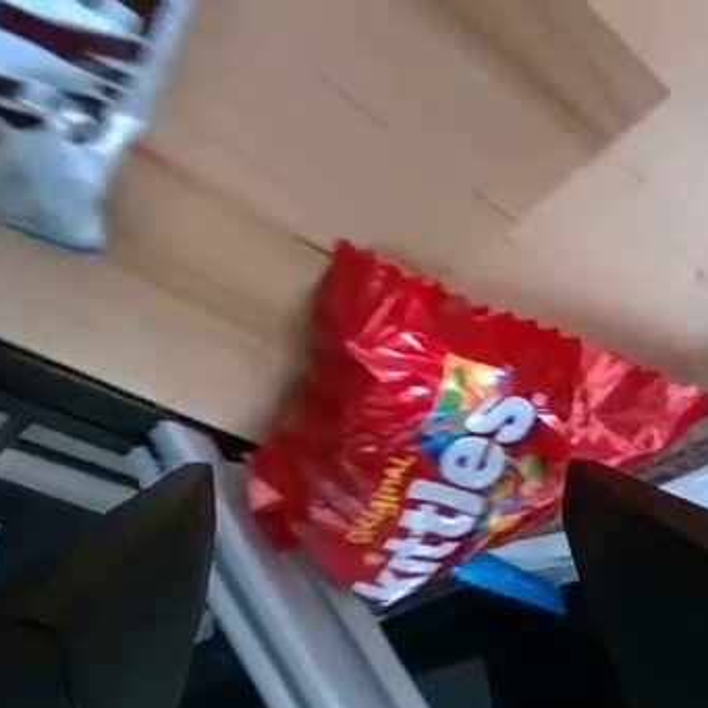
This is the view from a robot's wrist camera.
how do i move the hand so it points straight at the red candy packet at 449,407, left/right and up/down
Give it in cm.
Right: 0.8 centimeters, up: 1.2 centimeters.
